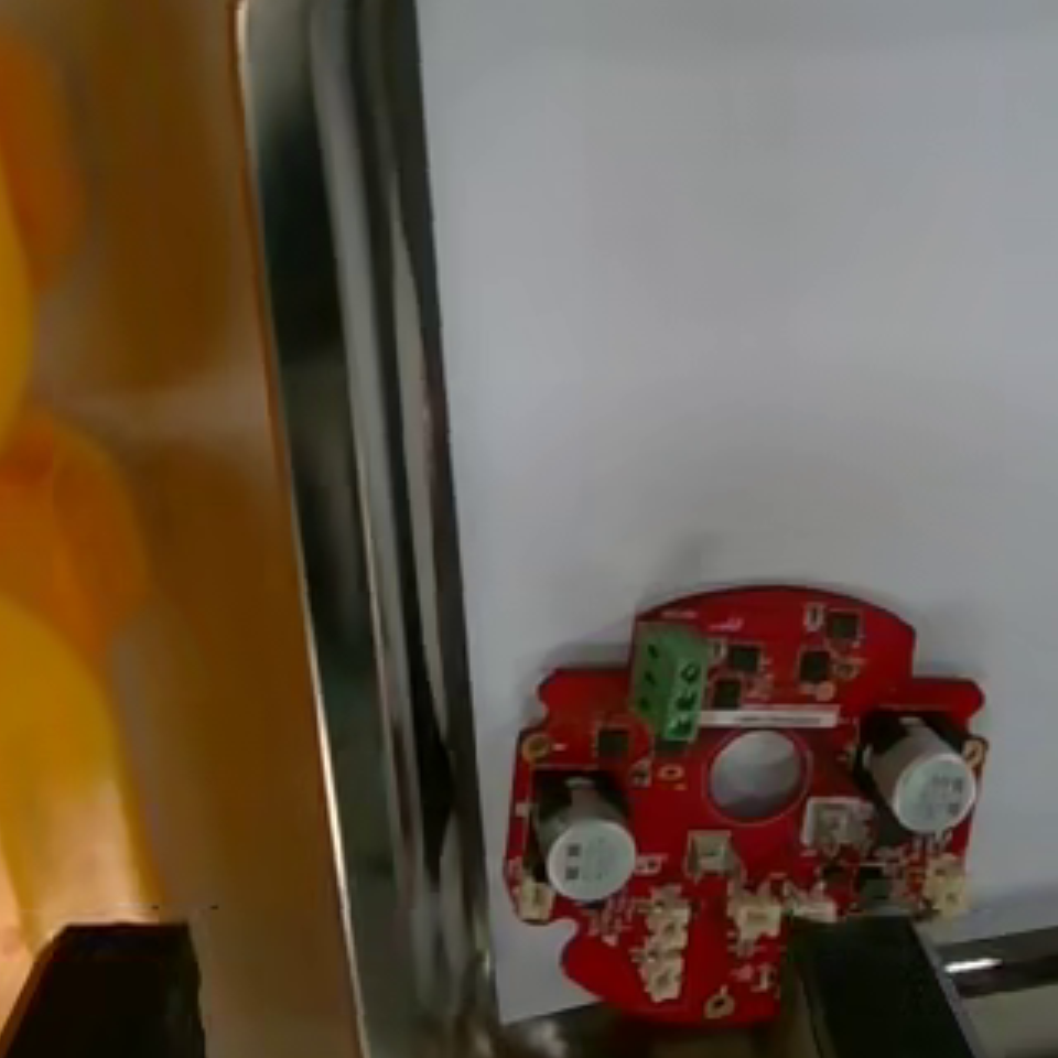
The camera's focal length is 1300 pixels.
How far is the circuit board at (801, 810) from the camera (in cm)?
25.7
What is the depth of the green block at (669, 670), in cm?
23.5
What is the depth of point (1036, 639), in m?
0.249
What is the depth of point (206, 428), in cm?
21.5
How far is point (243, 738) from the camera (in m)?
0.235
